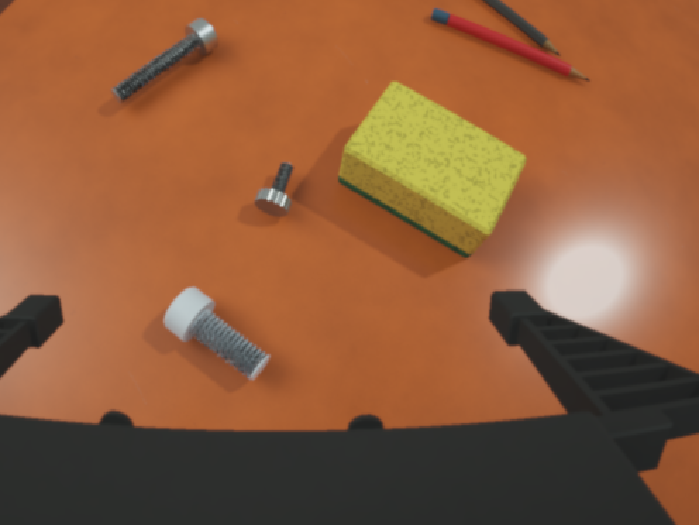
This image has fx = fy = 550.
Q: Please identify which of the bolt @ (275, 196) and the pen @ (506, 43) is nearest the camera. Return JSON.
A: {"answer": "bolt"}
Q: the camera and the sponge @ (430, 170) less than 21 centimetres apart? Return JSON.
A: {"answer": false}
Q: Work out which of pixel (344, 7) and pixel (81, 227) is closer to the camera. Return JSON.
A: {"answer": "pixel (81, 227)"}
